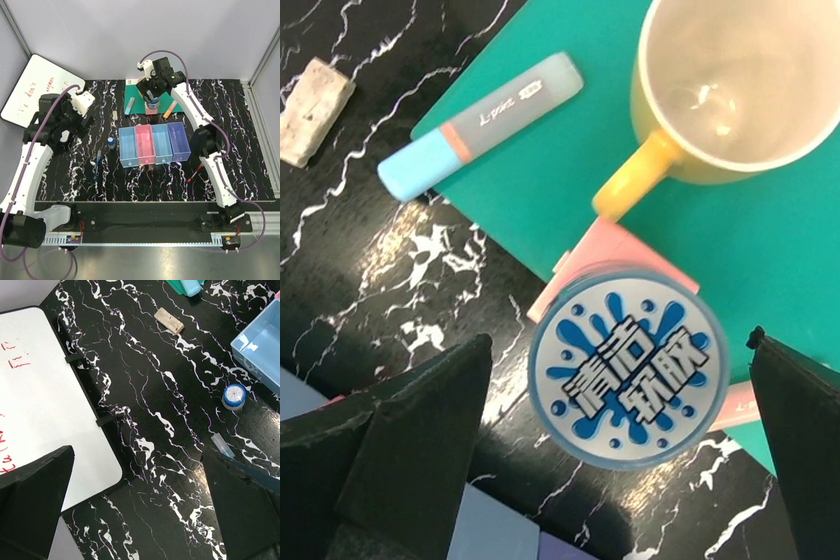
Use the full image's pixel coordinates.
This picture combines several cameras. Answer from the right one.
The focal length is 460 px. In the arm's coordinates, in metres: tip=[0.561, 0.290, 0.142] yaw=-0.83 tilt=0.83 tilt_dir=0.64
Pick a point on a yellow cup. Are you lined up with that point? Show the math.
Yellow cup: pixel (747, 81)
Where the gripper would land, going straight down: (617, 344)
Error right in the image: about 0.075 m
Error up in the image: about 0.119 m
Image right, in the arm's axes = (cos(yaw), sin(yaw)) = (cos(-0.83), sin(-0.83)) = (0.675, -0.738)
Image up, in the arm's axes = (-sin(yaw), cos(yaw)) = (0.738, 0.675)
Move = error right * image right + error up * image up = 0.075 * (0.675, -0.738) + 0.119 * (0.738, 0.675) = (0.138, 0.025) m
Target = tip + move = (0.561, 0.290) + (0.138, 0.025) = (0.699, 0.315) m
Distance to move = sqrt(0.138^2 + 0.025^2) = 0.140 m
Lined up (within 0.02 m)? 0.140 >= 0.02, so no
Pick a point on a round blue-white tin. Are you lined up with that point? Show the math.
Round blue-white tin: pixel (629, 366)
Where the gripper would land, going straight down: (617, 344)
Error right in the image: about 0.002 m
Error up in the image: about -0.005 m
Image right, in the arm's axes = (cos(yaw), sin(yaw)) = (cos(-0.83), sin(-0.83)) = (0.675, -0.738)
Image up, in the arm's axes = (-sin(yaw), cos(yaw)) = (0.738, 0.675)
Move = error right * image right + error up * image up = 0.002 * (0.675, -0.738) + (-0.005) * (0.738, 0.675) = (-0.002, -0.005) m
Target = tip + move = (0.561, 0.290) + (-0.002, -0.005) = (0.559, 0.285) m
Distance to move = sqrt((-0.002)^2 + (-0.005)^2) = 0.005 m
Lined up (within 0.02 m)? 0.005 < 0.02, so yes
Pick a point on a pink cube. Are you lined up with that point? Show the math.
Pink cube: pixel (596, 249)
Where the gripper would land, going straight down: (617, 344)
Error right in the image: about -0.004 m
Error up in the image: about 0.033 m
Image right, in the arm's axes = (cos(yaw), sin(yaw)) = (cos(-0.83), sin(-0.83)) = (0.675, -0.738)
Image up, in the arm's axes = (-sin(yaw), cos(yaw)) = (0.738, 0.675)
Move = error right * image right + error up * image up = -0.004 * (0.675, -0.738) + 0.033 * (0.738, 0.675) = (0.022, 0.025) m
Target = tip + move = (0.561, 0.290) + (0.022, 0.025) = (0.583, 0.315) m
Distance to move = sqrt(0.022^2 + 0.025^2) = 0.033 m
Lined up (within 0.02 m)? 0.033 >= 0.02, so no
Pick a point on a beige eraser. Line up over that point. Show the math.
Beige eraser: pixel (310, 111)
Where the gripper would land, going straight down: (617, 344)
Error right in the image: about -0.152 m
Error up in the image: about 0.108 m
Image right, in the arm's axes = (cos(yaw), sin(yaw)) = (cos(-0.83), sin(-0.83)) = (0.675, -0.738)
Image up, in the arm's axes = (-sin(yaw), cos(yaw)) = (0.738, 0.675)
Move = error right * image right + error up * image up = -0.152 * (0.675, -0.738) + 0.108 * (0.738, 0.675) = (-0.023, 0.185) m
Target = tip + move = (0.561, 0.290) + (-0.023, 0.185) = (0.538, 0.475) m
Distance to move = sqrt((-0.023)^2 + 0.185^2) = 0.186 m
Lined up before the move (within 0.02 m)? 0.186 >= 0.02, so no
